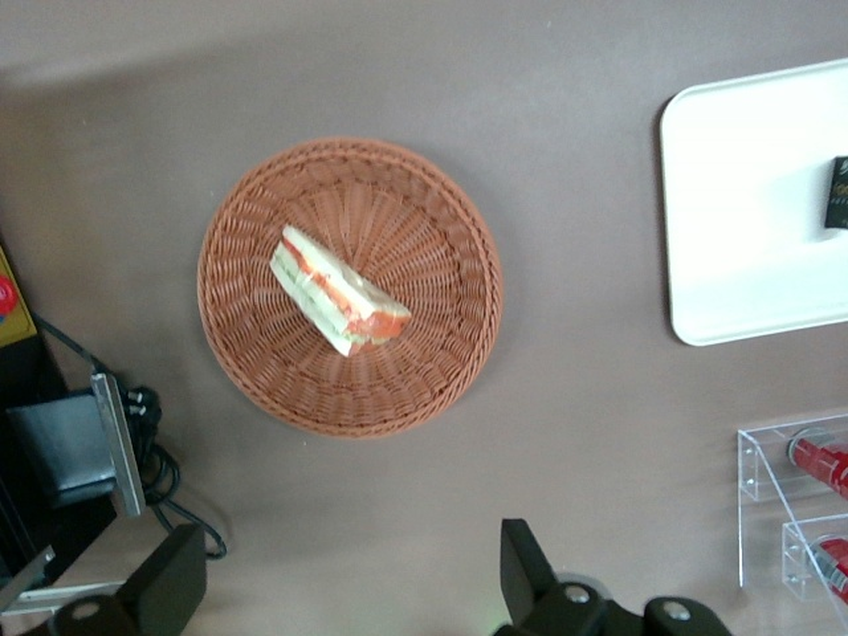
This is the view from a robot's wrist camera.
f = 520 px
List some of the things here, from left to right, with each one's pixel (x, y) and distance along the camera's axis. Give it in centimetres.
- red emergency stop button: [8, 296], 51.3 cm
- sandwich: [350, 312], 43.7 cm
- brown wicker basket: [384, 208], 52.0 cm
- white tray: [747, 162], 52.5 cm
- clear acrylic rack: [783, 509], 62.5 cm
- red soda can: [814, 451], 58.2 cm

